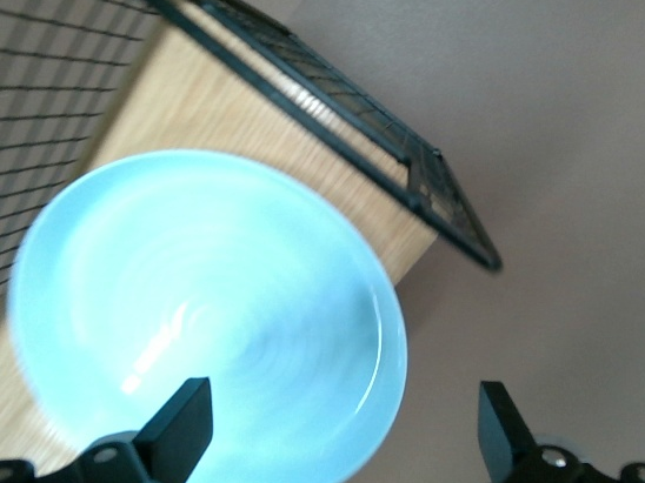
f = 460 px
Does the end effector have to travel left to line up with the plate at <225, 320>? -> yes
